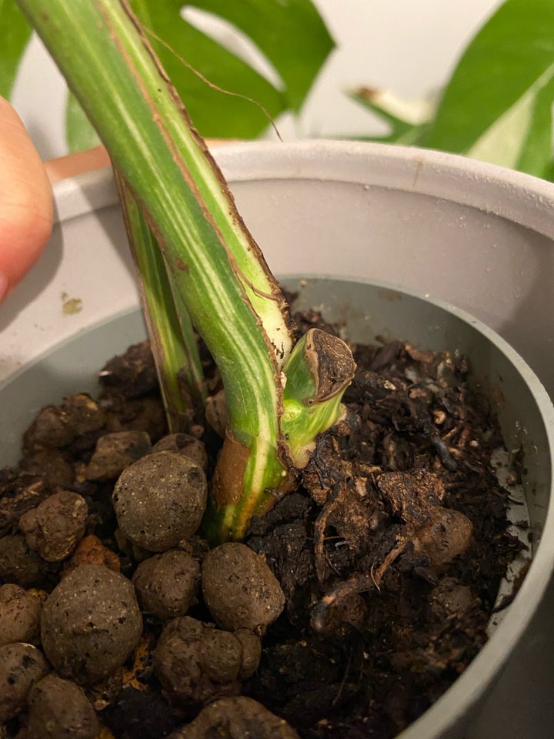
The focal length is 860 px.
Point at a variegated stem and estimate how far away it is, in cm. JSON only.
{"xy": [164, 322], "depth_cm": 14.5}
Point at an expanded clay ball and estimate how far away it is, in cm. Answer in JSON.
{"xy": [90, 623], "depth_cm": 11.7}
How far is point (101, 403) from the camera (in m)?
0.160
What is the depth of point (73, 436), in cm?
15.5
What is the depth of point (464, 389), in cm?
15.0
